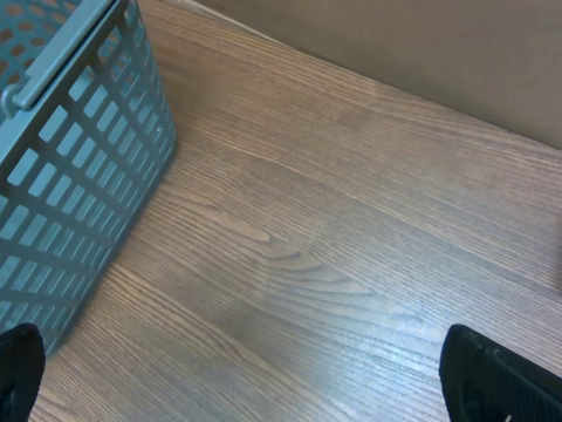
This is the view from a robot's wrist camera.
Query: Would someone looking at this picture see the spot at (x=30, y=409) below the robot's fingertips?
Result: yes
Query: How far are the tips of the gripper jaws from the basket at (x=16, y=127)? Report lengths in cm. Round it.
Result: ~20 centimetres
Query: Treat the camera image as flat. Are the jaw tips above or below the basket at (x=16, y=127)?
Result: below
